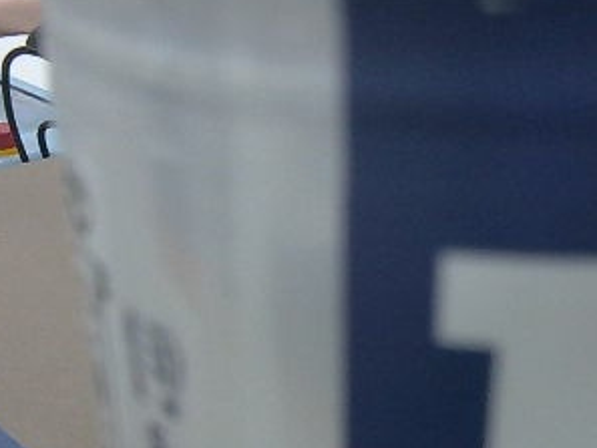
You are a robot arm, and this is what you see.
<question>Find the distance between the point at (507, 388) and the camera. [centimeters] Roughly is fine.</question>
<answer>12</answer>
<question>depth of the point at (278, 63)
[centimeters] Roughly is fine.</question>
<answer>13</answer>
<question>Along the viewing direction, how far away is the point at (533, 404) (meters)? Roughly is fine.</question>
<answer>0.12</answer>
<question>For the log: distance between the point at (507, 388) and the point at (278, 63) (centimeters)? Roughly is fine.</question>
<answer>5</answer>
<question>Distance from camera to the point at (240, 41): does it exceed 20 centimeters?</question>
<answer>No</answer>
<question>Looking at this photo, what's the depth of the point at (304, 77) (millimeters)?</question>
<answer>127</answer>
